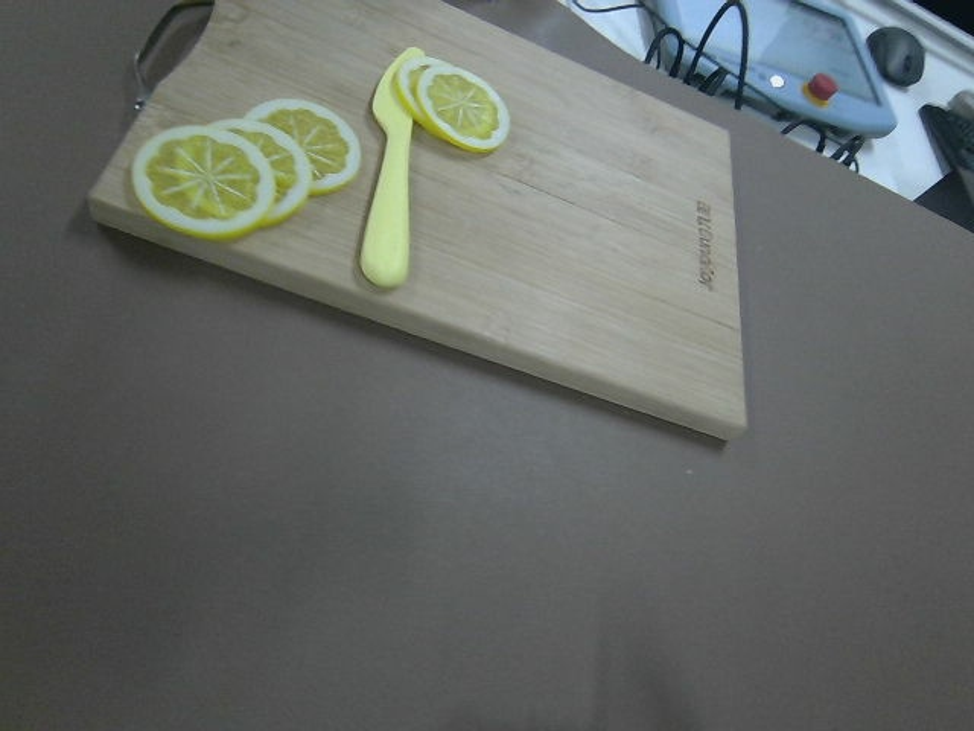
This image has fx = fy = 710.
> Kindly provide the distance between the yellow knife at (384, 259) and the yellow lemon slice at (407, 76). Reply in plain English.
Around 124 mm, point to point.
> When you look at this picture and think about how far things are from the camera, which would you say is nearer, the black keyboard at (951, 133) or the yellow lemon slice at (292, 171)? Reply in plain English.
the yellow lemon slice
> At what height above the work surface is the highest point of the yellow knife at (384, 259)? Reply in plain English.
Its top is 26 mm up.
